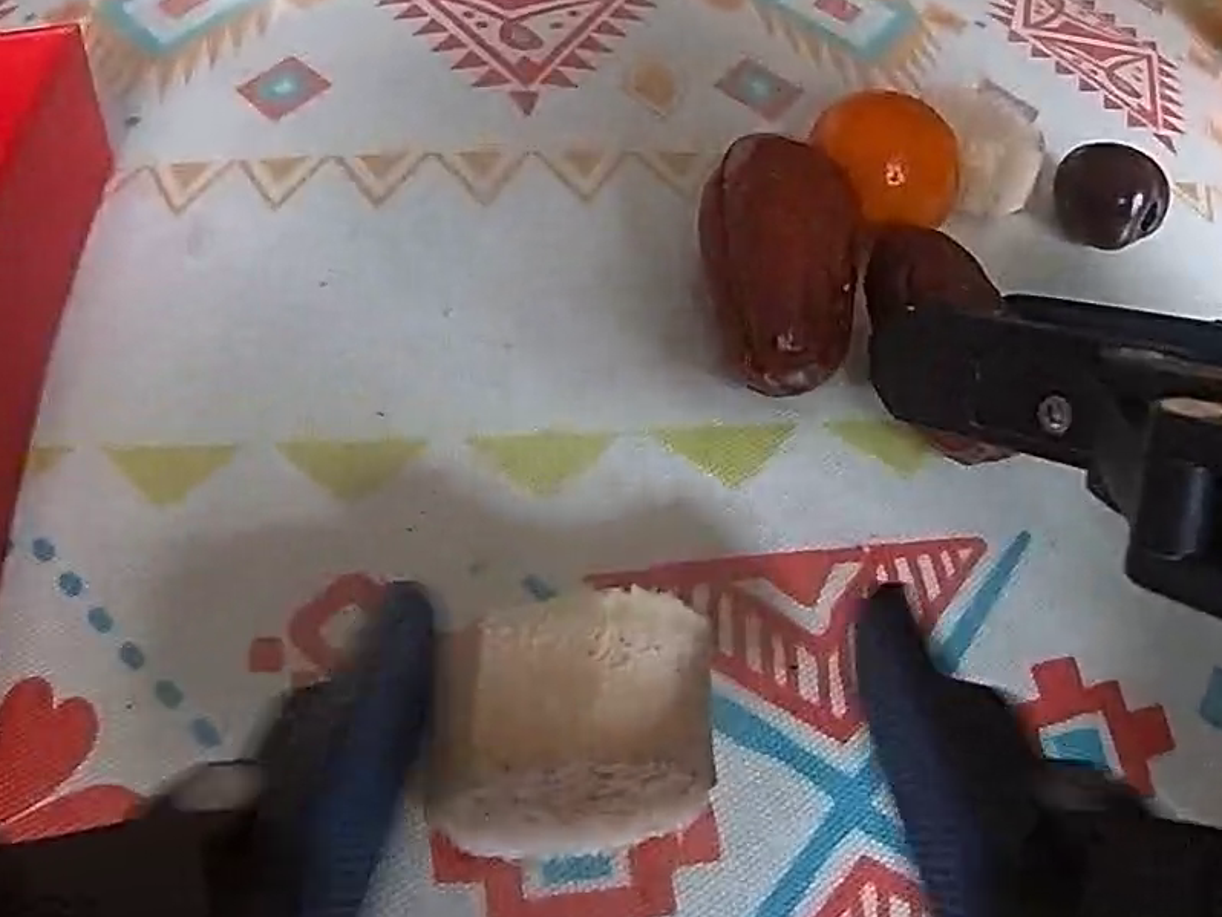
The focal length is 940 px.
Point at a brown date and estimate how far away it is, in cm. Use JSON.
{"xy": [781, 227], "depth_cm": 15.3}
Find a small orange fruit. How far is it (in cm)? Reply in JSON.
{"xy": [899, 156], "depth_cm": 17.4}
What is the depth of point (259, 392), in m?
0.150
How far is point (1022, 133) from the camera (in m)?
0.200
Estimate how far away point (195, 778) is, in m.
0.077
